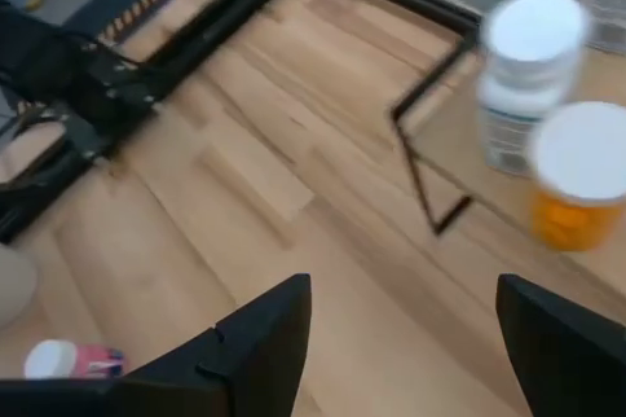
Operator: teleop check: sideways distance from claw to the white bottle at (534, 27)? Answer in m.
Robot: 0.058 m to the right
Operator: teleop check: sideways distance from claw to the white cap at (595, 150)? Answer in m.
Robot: 0.077 m to the right
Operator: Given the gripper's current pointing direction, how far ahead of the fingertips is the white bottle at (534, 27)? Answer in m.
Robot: 0.093 m
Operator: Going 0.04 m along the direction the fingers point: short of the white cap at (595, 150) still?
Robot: yes
